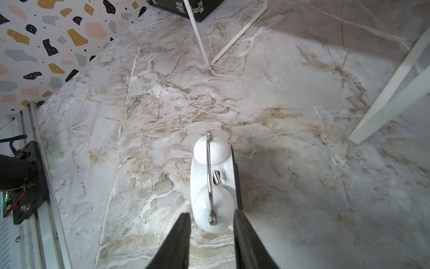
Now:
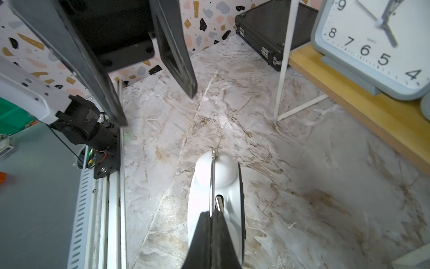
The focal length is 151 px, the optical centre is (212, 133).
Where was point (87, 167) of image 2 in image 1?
[4, 216]
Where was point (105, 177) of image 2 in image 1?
[31, 216]
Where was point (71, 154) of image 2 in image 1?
out of view
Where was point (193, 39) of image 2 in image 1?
[104, 26]
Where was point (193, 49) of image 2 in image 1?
[111, 39]
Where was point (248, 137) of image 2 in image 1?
[187, 93]
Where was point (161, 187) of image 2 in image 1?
[105, 190]
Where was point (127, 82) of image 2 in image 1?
[42, 102]
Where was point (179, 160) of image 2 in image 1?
[119, 152]
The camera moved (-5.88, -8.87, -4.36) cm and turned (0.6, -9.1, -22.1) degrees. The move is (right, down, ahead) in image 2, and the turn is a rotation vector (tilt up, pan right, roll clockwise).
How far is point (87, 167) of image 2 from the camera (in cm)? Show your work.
In image 1: (4, 216)
Lens distortion: small, but non-square pixels can throw off triangulation
Estimated depth ≈ 43.4 cm
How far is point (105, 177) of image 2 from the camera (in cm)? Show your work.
In image 1: (31, 216)
Lens distortion: small, but non-square pixels can throw off triangulation
Estimated depth ≈ 40.0 cm
